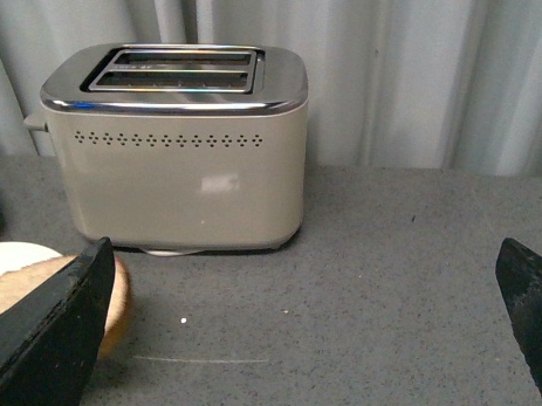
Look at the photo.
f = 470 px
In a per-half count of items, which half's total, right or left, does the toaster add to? left
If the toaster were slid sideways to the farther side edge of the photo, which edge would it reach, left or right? right
